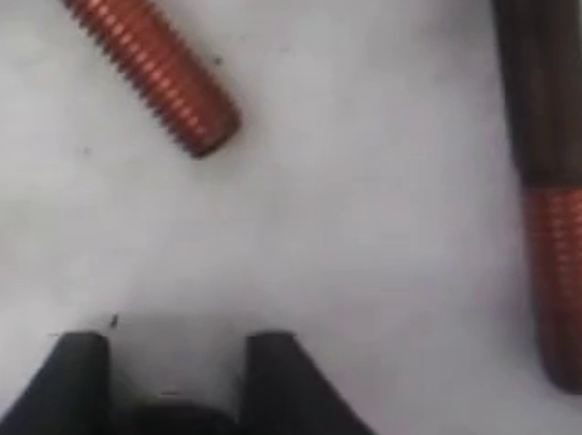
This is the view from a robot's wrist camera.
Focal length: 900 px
distance from camera to the surface at 141,28? Round it.
Answer:
11 cm
What distance separates the surface at 28,74 from the camera? Round it.
Answer:
11 cm
How far away from the viewer does the surface at 77,158 sit? Round it.
Answer:
12 cm
i need the depth for the surface at 262,386
Round it.
Answer:
10 cm
What's the distance between the surface at 28,74 and the surface at 105,404? Round it.
Answer:
4 cm
What distance separates the surface at 251,66 from the camera? Round it.
Answer:
12 cm
